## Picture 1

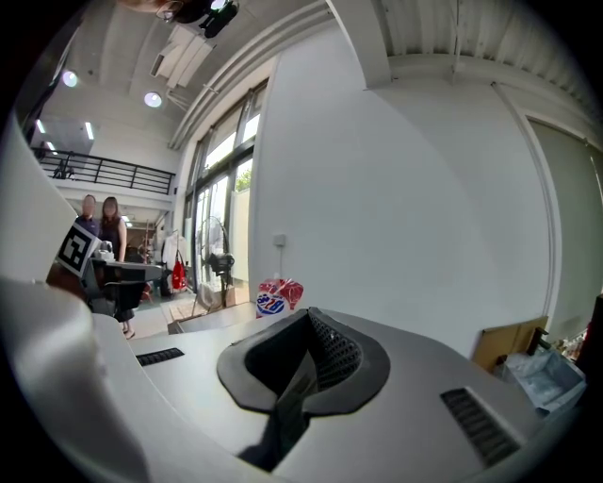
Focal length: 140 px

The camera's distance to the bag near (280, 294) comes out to 482 millimetres.
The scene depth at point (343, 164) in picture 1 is 833 millimetres.
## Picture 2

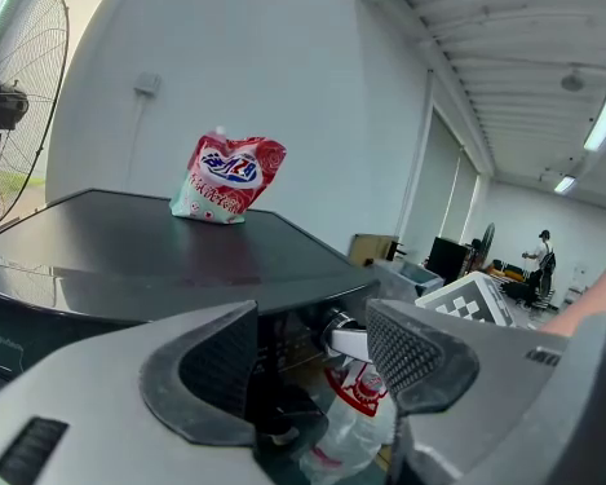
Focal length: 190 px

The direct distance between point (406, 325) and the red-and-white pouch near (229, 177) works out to 413 millimetres.
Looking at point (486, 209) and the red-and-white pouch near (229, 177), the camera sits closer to the red-and-white pouch near (229, 177).
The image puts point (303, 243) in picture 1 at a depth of 963 millimetres.
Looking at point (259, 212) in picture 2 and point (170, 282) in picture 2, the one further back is point (259, 212) in picture 2.
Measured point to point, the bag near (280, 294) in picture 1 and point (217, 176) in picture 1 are 2862 millimetres apart.
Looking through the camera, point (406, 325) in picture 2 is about 70 millimetres away.
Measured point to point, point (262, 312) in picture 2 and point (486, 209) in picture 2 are 5370 millimetres apart.
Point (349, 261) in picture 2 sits 381 millimetres from the camera.
